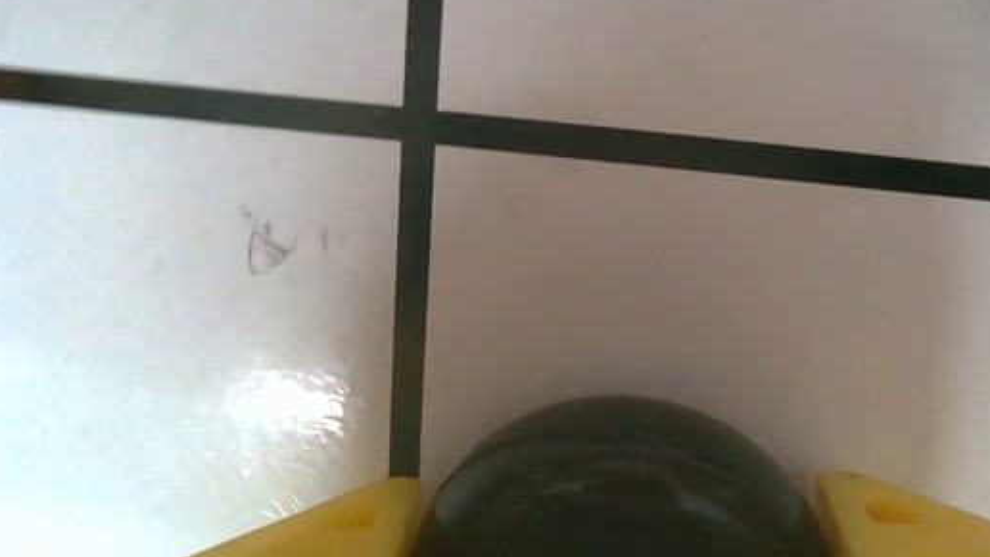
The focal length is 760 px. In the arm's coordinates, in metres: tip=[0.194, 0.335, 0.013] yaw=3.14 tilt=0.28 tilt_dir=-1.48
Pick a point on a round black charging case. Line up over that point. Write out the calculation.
Round black charging case: pixel (624, 532)
Where the gripper would land: (620, 522)
Gap right in the picture ≈ 0.001 m
Gap up in the picture ≈ 0.010 m
Picture right, in the arm's axes = (cos(yaw), sin(yaw)) = (cos(3.14), sin(3.14)) = (-1.000, 0.002)
Picture up, in the arm's axes = (-sin(yaw), cos(yaw)) = (-0.002, -1.000)
Move = gap right * picture right + gap up * picture up = 0.001 * (-1.000, 0.002) + 0.010 * (-0.002, -1.000) = (-0.001, -0.010) m
Goal = tip + move = (0.194, 0.335) + (-0.001, -0.010) = (0.193, 0.325) m
Length of the move = sqrt((-0.001)^2 + (-0.010)^2) = 0.010 m
Lined up to begin with (within 0.02 m)? 0.010 < 0.02, so yes
